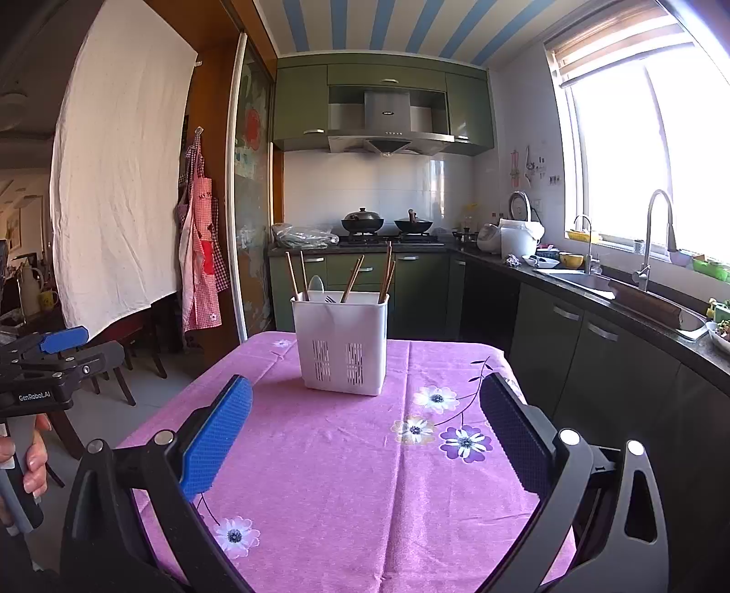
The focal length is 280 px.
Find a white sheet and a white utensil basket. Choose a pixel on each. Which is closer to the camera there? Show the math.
White sheet: pixel (122, 270), depth ≈ 78.4 cm
White utensil basket: pixel (341, 338), depth ≈ 41.2 cm
Depths: 41.2 < 78.4
Closer to the camera: white utensil basket
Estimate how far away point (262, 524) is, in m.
0.20
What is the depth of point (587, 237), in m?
1.13
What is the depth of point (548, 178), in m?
1.39
